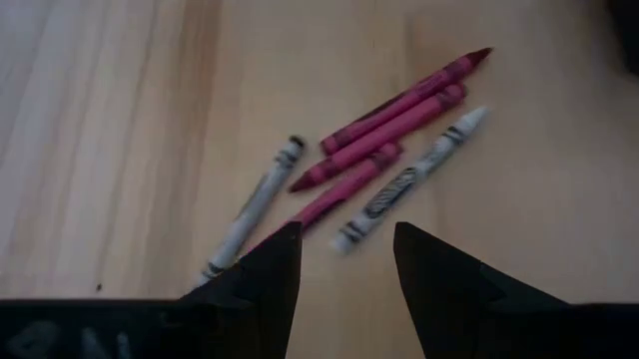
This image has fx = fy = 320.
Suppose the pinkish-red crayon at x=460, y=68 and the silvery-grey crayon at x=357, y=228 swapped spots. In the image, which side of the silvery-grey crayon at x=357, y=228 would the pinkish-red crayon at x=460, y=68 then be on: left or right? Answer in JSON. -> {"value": "left"}
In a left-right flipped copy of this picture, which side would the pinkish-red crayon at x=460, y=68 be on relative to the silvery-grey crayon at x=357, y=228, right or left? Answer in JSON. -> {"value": "left"}
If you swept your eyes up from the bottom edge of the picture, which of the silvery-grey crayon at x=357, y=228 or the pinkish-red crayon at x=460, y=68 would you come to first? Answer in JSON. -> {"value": "the silvery-grey crayon"}
